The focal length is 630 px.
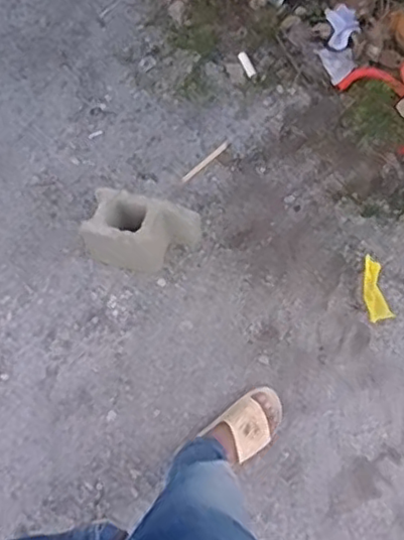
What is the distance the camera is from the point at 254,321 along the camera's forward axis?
1591 mm

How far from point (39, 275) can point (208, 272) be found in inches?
16.43

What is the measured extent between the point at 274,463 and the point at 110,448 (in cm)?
36.9

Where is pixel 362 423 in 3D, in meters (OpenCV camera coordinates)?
(0.373, 0.350, 1.497)

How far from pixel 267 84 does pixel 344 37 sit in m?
0.267

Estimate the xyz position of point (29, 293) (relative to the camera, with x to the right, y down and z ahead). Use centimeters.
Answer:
(-41.7, 5.0, 164.4)

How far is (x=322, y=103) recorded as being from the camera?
5.659 feet

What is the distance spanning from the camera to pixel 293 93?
1.751 metres

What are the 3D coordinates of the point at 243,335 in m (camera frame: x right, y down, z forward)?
(0.104, 0.156, 1.584)

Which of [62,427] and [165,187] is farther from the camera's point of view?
[165,187]

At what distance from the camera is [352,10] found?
176.1cm

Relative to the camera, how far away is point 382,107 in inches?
66.81

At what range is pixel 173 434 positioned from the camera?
1513 millimetres

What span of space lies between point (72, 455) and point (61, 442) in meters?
0.038

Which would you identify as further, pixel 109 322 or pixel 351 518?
pixel 109 322

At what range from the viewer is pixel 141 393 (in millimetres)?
1557

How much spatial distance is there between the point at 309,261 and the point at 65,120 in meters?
0.792

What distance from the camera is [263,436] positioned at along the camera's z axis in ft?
4.761

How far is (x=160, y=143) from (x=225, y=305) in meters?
0.499

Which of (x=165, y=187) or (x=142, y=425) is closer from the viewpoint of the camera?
(x=142, y=425)

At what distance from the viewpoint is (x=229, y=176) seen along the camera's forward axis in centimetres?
171.9
